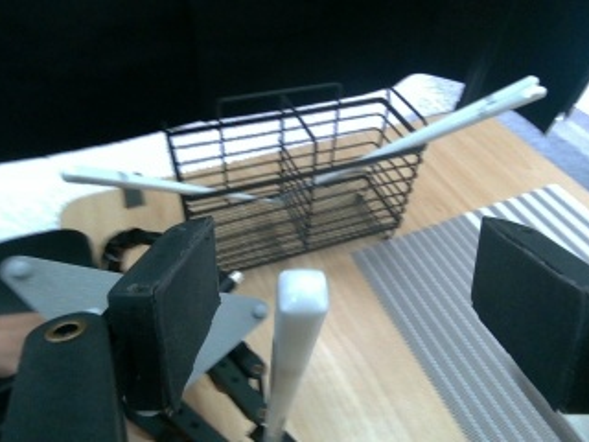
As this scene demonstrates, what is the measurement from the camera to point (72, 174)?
19.4 cm

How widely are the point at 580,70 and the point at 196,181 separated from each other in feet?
4.211

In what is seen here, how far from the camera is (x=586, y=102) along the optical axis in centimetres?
164.6

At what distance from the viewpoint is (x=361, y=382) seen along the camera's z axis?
0.322m

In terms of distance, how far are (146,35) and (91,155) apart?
2.038ft

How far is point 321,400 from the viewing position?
31.2cm

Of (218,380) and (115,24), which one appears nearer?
(218,380)

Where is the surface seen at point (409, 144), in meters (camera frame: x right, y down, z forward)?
(0.094, -0.062, 0.322)

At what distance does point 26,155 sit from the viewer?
1157 millimetres

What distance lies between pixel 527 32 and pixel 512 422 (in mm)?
1325

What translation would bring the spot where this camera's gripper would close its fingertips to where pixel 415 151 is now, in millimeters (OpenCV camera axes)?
(86, -63, 213)

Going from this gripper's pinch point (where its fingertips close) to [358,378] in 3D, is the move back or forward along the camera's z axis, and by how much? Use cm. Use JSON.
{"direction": "forward", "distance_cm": 21.2}

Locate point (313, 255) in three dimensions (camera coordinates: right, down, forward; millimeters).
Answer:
(20, 35, 409)

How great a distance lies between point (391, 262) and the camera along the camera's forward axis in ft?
1.322

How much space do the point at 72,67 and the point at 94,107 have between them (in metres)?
0.126

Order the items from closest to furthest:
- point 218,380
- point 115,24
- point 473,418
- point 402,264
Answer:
point 218,380 → point 473,418 → point 402,264 → point 115,24

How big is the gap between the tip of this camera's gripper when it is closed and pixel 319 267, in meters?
0.289

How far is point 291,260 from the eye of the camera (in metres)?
0.403

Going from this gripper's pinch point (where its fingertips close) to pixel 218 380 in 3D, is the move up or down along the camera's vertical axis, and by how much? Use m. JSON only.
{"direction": "down", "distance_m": 0.077}

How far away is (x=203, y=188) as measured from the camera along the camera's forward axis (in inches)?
11.02

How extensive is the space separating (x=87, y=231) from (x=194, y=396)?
0.710 ft

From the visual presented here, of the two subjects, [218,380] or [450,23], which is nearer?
[218,380]

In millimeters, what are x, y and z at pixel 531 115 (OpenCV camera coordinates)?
(822, -368, 1350)

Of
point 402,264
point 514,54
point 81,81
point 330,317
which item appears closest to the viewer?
point 330,317

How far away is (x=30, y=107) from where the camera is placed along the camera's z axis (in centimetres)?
105.7

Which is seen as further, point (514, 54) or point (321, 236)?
point (514, 54)

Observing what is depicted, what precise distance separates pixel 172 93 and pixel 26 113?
37.2 cm
